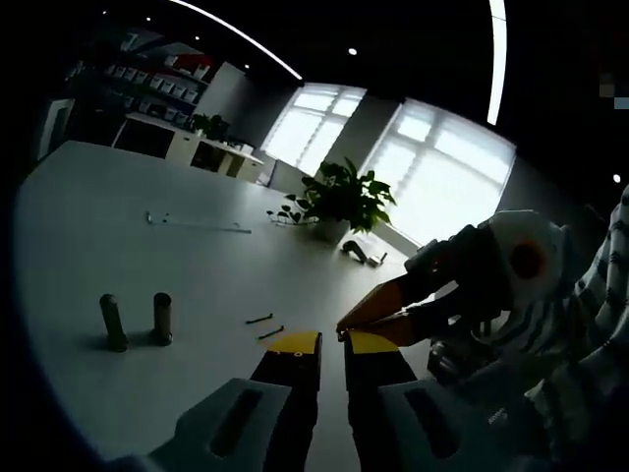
I wonder if the potted plant at (339, 197) is further away from the camera than the surface at (201, 232). Return JSON. -> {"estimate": true}
From the camera's point of view, which is nearer: the surface at (396, 247) or the surface at (232, 339)? Return JSON. -> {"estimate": "surface at (232, 339)"}
Compute the depth of the surface at (169, 187) in camera coordinates. Use metres. Return JSON. -> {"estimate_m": 0.48}
